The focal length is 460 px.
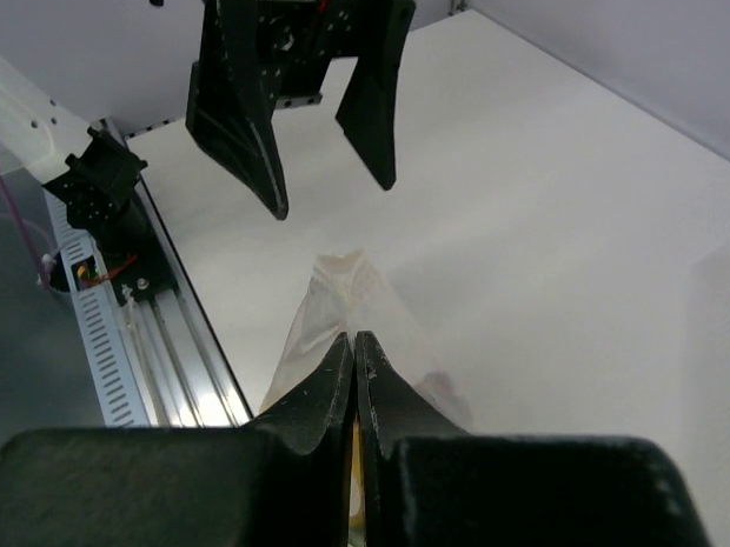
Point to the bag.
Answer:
[344,285]

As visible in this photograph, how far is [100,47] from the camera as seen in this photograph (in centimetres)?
69.8

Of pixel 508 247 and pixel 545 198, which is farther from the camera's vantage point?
pixel 545 198

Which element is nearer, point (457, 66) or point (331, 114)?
point (331, 114)

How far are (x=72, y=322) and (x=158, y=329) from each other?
0.359 ft

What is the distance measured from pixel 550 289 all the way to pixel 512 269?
0.157ft

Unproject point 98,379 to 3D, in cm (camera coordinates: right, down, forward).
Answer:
(-28.8, 11.5, 49.5)

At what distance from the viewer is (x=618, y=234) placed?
1.861 ft

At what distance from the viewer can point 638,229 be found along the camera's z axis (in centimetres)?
56.9

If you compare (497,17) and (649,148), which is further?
(497,17)

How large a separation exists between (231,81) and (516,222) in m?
0.43

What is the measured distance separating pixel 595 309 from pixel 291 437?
512mm

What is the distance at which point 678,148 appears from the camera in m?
0.65

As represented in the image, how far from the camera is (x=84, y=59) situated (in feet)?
2.29

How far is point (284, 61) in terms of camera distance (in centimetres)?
29.0

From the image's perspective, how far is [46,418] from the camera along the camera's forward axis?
1.550 feet

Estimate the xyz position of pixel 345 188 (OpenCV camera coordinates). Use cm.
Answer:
(-2.7, -11.8, 64.3)

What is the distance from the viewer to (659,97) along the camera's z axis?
27.31 inches
